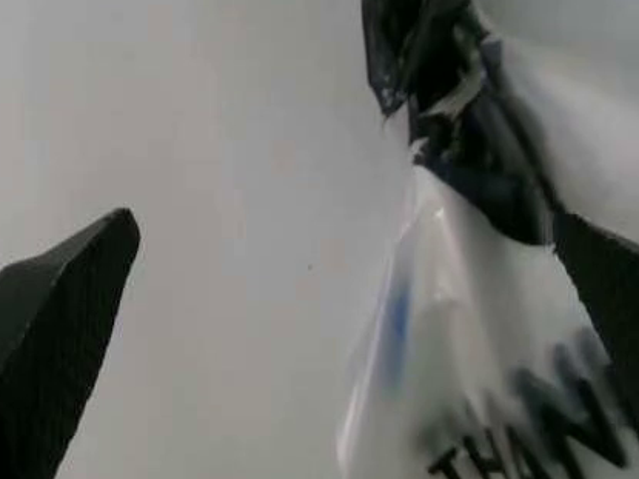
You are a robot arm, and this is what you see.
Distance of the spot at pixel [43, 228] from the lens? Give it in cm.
45.7
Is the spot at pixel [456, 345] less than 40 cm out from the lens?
Yes.
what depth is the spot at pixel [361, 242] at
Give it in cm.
29.8
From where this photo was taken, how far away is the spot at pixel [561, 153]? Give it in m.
0.223
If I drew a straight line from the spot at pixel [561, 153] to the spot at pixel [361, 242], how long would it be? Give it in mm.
114
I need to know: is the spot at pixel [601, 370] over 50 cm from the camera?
No.
